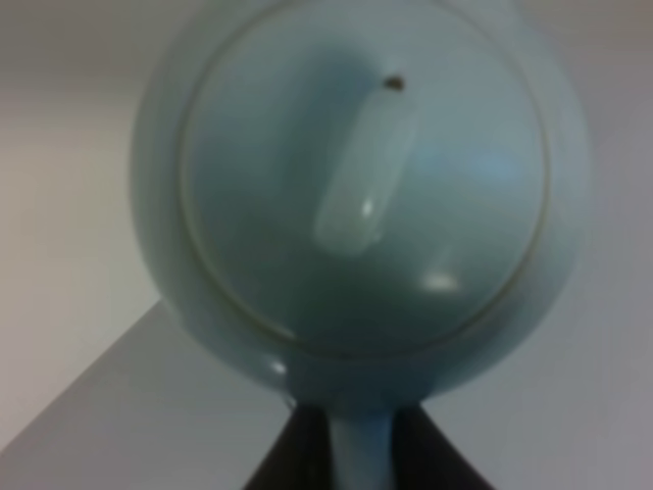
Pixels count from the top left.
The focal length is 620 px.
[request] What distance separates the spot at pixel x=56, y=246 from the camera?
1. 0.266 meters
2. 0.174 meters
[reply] 1.
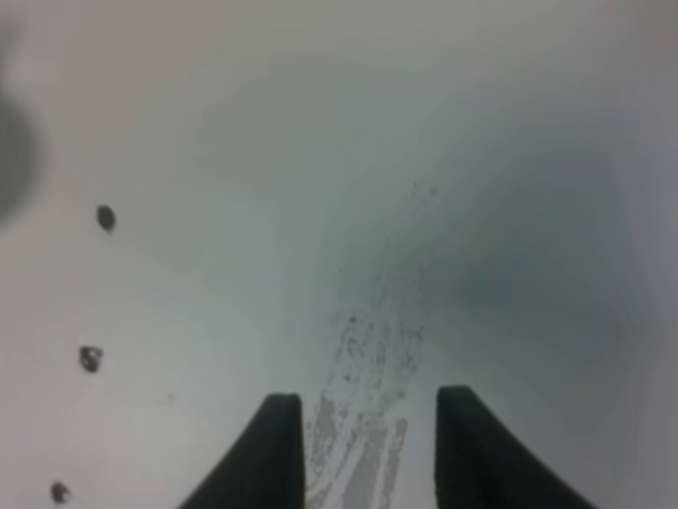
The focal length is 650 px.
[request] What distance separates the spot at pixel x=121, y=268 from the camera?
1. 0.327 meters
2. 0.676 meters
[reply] 1.
